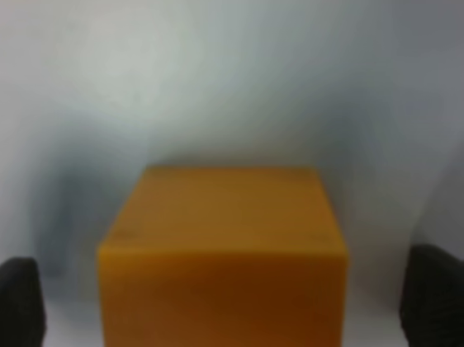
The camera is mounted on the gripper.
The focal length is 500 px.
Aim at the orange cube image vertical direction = up
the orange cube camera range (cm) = 8.5
